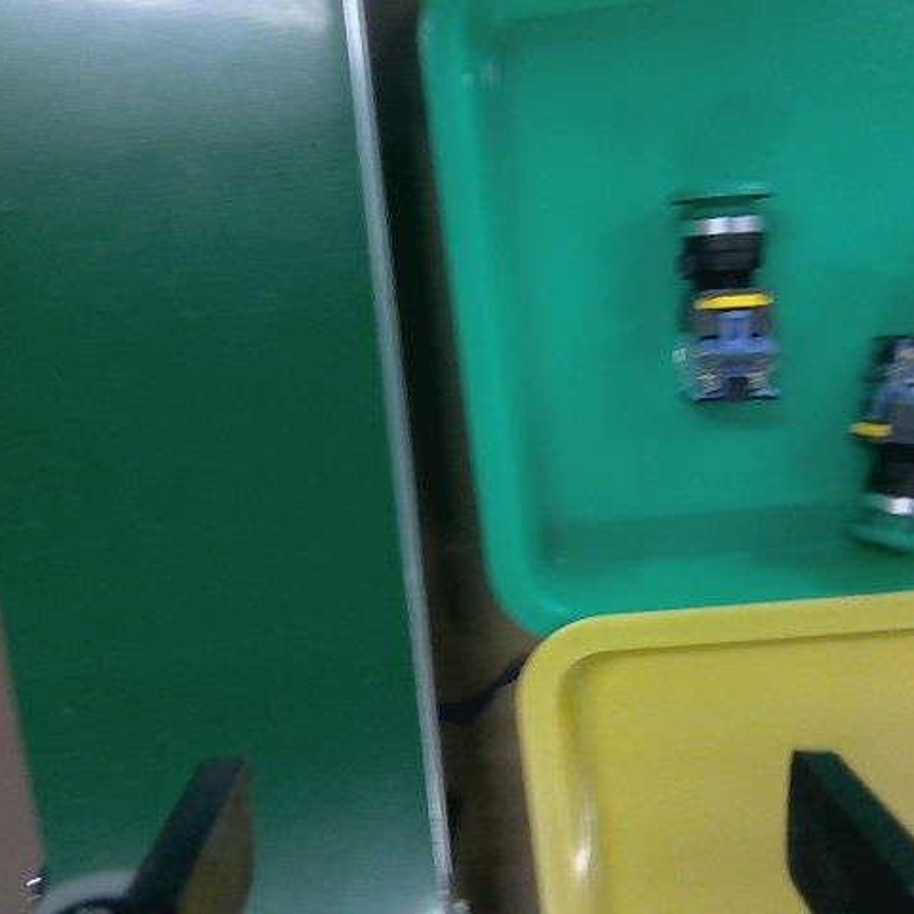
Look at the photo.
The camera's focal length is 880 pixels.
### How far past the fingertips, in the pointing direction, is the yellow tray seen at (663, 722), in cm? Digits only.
20.3

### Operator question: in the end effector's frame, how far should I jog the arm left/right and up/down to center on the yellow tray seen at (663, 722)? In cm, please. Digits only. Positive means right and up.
+7.7, -7.2

